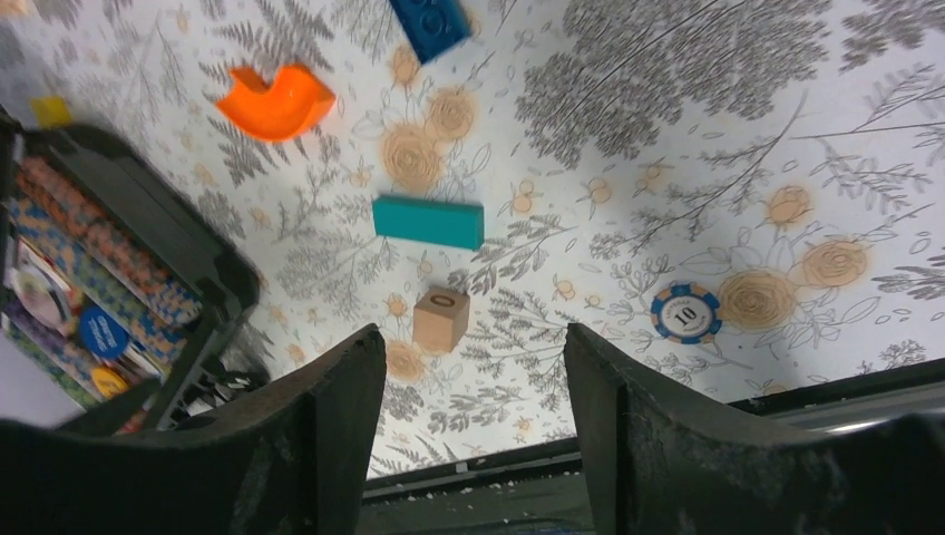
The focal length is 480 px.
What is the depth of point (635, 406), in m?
0.08
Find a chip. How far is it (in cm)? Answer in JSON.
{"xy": [683, 309], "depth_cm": 28.3}
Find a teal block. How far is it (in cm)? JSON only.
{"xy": [418, 220], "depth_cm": 31.4}
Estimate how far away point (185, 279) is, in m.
0.37
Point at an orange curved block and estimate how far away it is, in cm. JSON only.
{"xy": [276, 110], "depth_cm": 31.4}
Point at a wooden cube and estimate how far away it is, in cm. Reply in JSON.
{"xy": [441, 311], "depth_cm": 32.4}
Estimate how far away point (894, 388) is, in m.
0.26
